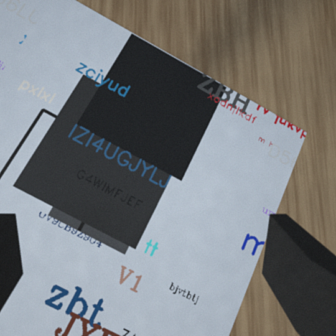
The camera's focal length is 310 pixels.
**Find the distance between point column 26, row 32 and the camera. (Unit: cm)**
Around 17.8 centimeters

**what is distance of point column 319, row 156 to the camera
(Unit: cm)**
Around 20.9 centimeters

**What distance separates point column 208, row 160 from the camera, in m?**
Around 0.190 meters

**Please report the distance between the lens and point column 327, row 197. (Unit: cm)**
Around 20.4 centimeters

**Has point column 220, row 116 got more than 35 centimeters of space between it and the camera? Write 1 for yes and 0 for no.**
0

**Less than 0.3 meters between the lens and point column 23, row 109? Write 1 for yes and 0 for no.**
1

